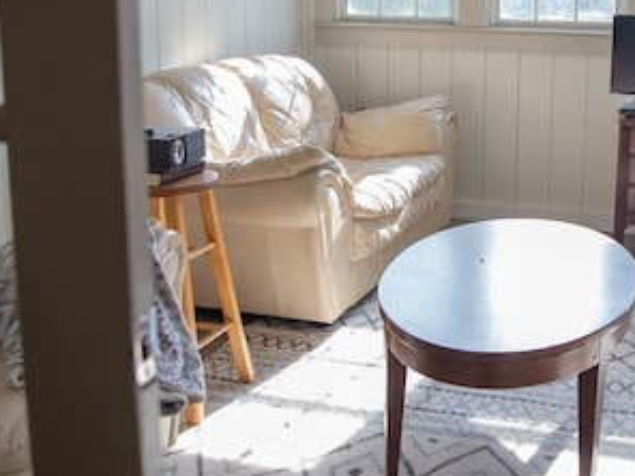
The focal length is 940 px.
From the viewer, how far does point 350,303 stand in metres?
3.73

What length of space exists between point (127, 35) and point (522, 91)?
4.37 meters

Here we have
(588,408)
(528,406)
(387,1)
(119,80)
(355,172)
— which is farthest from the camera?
(387,1)

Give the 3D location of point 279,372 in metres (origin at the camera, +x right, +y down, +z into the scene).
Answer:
(-0.12, 0.45, 3.32)

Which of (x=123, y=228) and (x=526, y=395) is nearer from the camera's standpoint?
(x=123, y=228)

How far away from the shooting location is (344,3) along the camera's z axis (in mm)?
5229

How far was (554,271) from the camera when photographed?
274 cm

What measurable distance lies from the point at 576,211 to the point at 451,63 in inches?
41.3

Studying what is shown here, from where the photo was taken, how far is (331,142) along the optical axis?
4706 millimetres

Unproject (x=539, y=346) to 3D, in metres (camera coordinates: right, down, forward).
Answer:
(0.53, 0.26, 2.23)

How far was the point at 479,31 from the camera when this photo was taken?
4891 millimetres

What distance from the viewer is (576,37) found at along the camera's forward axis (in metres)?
4.69

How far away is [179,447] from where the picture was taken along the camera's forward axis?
2832 mm

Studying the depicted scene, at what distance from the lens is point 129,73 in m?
0.75

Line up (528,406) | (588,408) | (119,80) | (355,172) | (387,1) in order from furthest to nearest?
(387,1)
(355,172)
(528,406)
(588,408)
(119,80)

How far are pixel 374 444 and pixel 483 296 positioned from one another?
0.56 meters

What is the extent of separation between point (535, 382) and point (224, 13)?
2832mm

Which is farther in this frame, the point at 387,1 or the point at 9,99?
the point at 387,1

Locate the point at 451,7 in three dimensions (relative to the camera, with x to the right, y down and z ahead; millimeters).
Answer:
(722, -1250, 4989)

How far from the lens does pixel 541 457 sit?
8.72 ft

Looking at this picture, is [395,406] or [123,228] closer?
[123,228]

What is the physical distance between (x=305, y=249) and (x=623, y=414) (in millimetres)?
1246

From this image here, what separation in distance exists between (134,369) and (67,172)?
0.17 m
